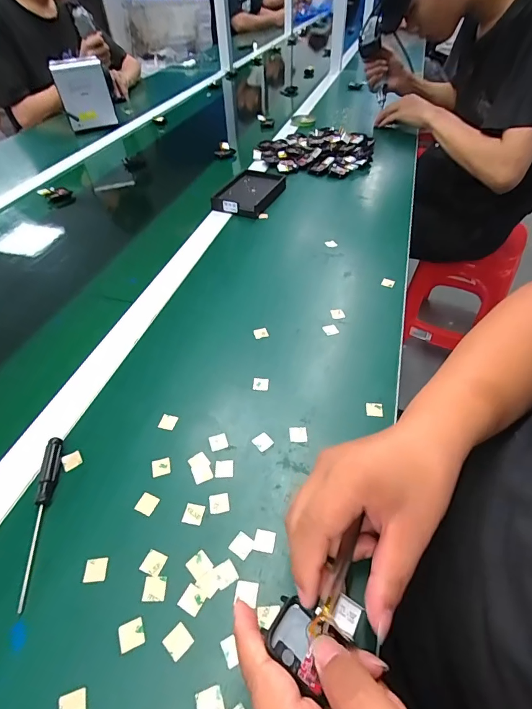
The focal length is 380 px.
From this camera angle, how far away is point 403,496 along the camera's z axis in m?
0.23

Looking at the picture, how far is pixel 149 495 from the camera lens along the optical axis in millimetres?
318

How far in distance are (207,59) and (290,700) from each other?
2.23 meters

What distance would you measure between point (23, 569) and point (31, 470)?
80mm

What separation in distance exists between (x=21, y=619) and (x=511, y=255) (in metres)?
1.34

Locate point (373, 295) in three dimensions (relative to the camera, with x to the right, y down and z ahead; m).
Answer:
(0.142, -0.078, 0.499)

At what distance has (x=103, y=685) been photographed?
9.31 inches

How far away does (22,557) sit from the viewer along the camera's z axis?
28.5cm

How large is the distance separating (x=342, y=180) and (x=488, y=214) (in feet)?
1.72

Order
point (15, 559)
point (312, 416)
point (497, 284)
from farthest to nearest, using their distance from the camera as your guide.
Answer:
1. point (497, 284)
2. point (312, 416)
3. point (15, 559)

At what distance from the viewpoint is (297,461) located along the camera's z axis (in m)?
0.34

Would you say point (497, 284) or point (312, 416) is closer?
point (312, 416)

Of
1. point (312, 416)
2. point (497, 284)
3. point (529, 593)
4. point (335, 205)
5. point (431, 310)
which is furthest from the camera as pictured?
point (431, 310)

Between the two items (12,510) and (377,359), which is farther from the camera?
(377,359)

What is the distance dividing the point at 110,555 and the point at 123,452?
0.09 metres

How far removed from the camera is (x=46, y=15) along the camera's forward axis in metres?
1.21

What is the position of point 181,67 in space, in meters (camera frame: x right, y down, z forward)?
(-0.375, -1.282, 1.685)

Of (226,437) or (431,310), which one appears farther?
(431,310)

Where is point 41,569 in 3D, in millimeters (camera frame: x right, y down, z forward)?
(-167, 160, 280)

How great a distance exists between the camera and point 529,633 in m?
0.22

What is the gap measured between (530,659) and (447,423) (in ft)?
0.44

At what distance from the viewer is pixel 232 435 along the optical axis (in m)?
0.36

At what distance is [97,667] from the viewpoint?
0.24 metres
